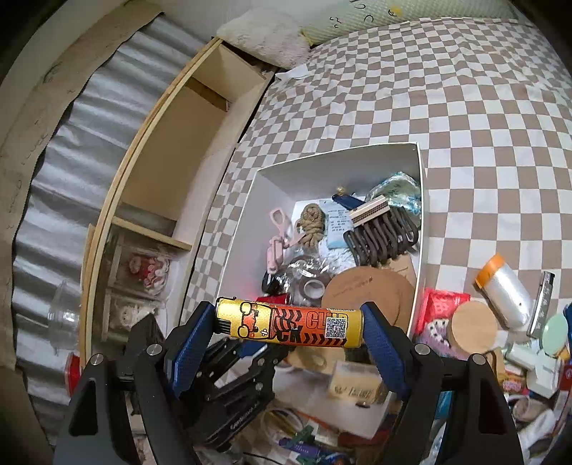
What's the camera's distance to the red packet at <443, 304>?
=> 21.8 centimetres.
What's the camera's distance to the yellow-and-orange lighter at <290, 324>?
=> 10.6 centimetres.
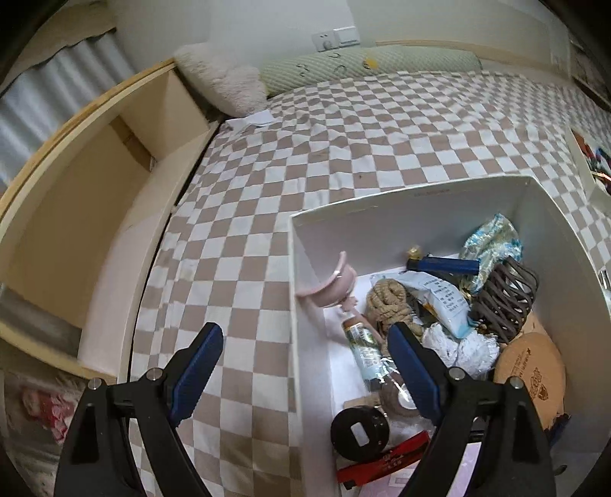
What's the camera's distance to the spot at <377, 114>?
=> 44.7 centimetres.
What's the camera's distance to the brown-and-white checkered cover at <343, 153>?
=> 38.5 centimetres.
